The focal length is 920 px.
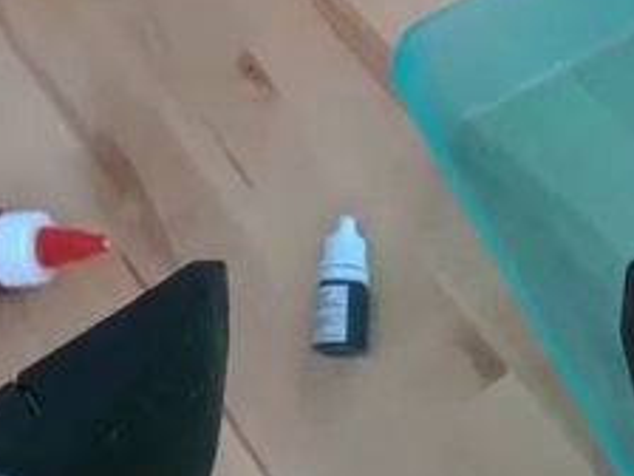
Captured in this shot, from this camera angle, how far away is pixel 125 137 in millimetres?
376

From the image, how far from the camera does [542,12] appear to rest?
35.1 centimetres

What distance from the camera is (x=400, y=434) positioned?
1.041 feet

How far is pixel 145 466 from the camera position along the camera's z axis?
0.077 m

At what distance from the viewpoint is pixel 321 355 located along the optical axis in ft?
1.087

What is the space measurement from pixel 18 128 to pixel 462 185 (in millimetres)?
188

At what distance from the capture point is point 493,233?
33.0 centimetres

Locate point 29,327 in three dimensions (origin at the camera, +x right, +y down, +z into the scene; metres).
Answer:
(-0.109, 0.033, 0.360)

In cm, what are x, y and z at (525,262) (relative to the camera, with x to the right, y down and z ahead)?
(7.4, 0.8, 32.5)

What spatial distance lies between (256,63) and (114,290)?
106 millimetres

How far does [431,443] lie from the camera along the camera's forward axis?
12.37 inches

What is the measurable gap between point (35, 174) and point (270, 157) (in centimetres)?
9.9

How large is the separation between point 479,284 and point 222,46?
0.478 ft

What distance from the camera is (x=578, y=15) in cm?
34.8

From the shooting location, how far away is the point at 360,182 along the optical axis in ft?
1.140

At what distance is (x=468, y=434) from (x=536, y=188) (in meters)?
0.090

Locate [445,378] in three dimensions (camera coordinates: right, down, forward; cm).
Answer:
(4.5, 4.7, 31.9)

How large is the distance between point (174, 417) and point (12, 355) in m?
0.295
